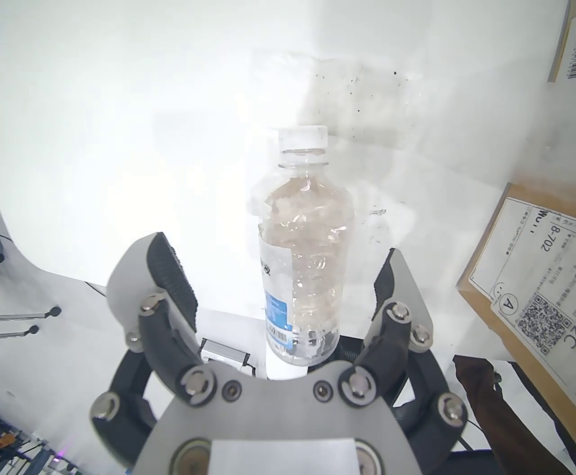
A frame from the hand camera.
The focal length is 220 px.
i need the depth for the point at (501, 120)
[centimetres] 13.0
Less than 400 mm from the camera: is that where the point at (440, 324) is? yes
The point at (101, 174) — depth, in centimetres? 19.1
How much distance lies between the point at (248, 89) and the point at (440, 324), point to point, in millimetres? 277
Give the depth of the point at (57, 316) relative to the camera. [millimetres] 1337
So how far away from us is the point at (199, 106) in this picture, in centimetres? 15.5
